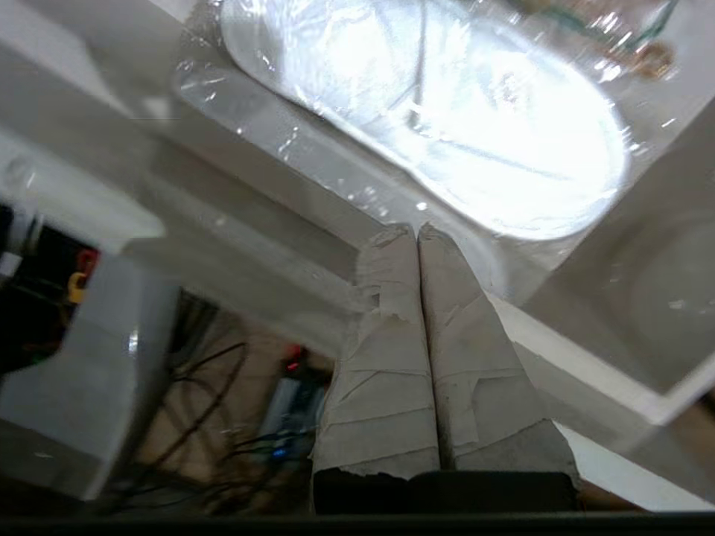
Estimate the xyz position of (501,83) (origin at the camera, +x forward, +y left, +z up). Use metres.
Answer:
(0.282, -0.086, 0.110)

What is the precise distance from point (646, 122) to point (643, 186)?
0.047m

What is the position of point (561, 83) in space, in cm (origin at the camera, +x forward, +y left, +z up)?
(28.8, -12.6, 11.3)

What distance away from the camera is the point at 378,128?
0.291 meters

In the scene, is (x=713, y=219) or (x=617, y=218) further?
(x=617, y=218)

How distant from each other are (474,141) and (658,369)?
0.173 m

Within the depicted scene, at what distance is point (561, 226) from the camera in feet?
1.044

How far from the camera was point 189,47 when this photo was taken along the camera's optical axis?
0.909 feet

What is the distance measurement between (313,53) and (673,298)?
25.9 cm

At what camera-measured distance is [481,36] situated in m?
0.281

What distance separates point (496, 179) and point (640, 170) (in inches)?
5.26

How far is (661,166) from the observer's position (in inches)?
13.42

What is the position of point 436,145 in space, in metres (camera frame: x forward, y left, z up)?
(0.295, -0.049, 0.076)

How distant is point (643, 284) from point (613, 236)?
56mm

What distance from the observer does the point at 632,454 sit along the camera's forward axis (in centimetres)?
20.7

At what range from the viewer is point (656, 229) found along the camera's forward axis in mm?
320

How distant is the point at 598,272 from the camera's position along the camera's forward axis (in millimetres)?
351

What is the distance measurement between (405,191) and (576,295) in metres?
0.160

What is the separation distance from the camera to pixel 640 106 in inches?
12.94
